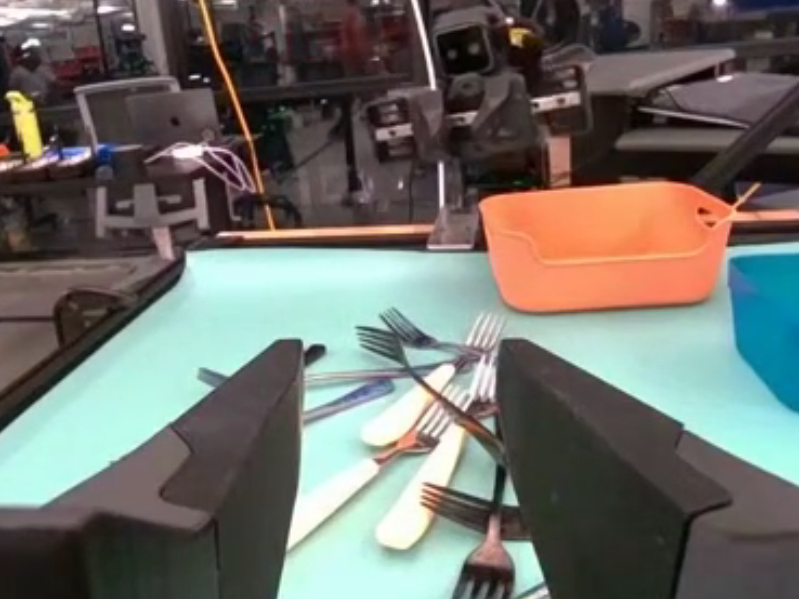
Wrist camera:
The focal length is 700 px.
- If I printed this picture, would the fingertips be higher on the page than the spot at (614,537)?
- Yes.
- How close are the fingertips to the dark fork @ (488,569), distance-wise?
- 260 millimeters.
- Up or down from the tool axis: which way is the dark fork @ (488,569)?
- Down.
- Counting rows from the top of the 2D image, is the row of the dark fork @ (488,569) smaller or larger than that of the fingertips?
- Larger.
